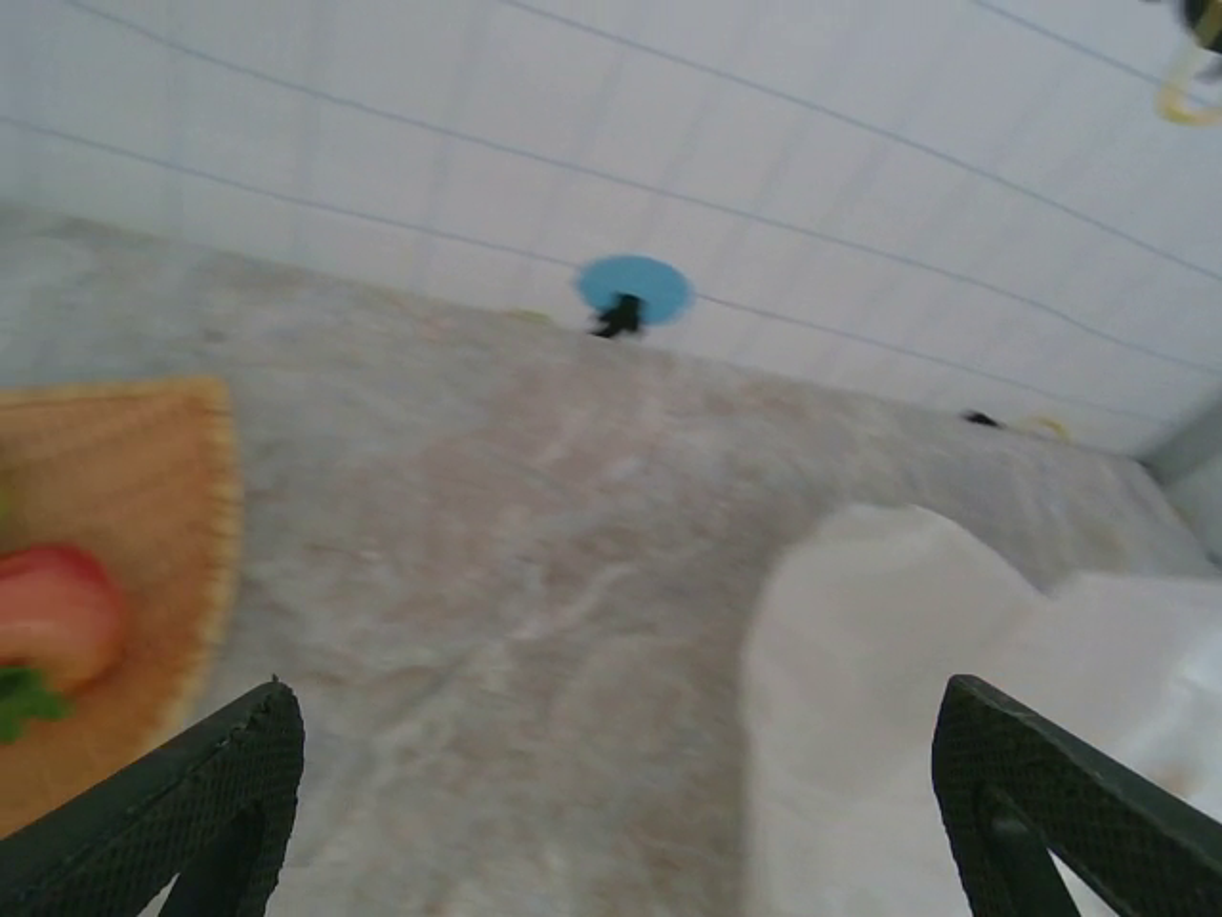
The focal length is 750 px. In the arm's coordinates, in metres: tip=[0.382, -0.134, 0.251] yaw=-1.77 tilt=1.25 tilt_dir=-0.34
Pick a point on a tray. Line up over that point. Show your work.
Tray: at (134, 480)
Spot straight below the gripper: below the picture
Gap right in the picture ≈ -0.137 m
Gap up in the picture ≈ 0.176 m
Picture right, in the arm's axes = (cos(yaw), sin(yaw)) = (cos(-1.77), sin(-1.77)) = (-0.198, -0.980)
Picture up, in the arm's axes = (-sin(yaw), cos(yaw)) = (0.980, -0.198)
Move = gap right × picture right + gap up × picture up = -0.137 × (-0.198, -0.980) + 0.176 × (0.980, -0.198) = (0.200, 0.099) m
New position = tip + move = (0.382, -0.134) + (0.200, 0.099) = (0.582, -0.035) m
Length of the move = √(0.200² + 0.099²) = 0.223 m
Lined up already (within 0.02 m)? 0.223 ≥ 0.02, so no
